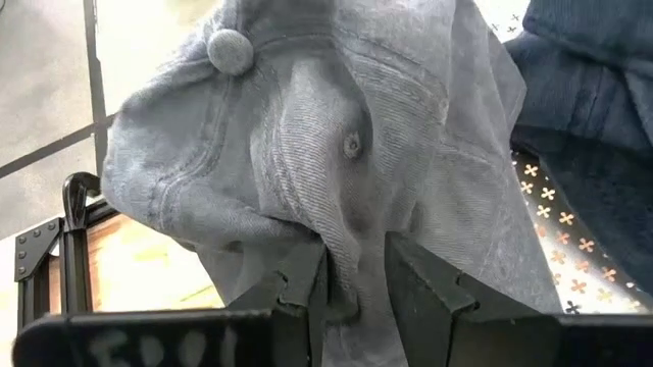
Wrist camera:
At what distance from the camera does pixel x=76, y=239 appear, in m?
Its depth is about 0.424 m.
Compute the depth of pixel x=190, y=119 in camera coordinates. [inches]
Somewhere near 5.0 in.
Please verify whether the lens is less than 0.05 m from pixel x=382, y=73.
Nope
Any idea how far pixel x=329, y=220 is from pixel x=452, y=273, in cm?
approx 3.9 cm
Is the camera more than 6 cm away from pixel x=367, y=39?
Yep
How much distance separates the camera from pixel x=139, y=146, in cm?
Estimated at 12.6 cm.
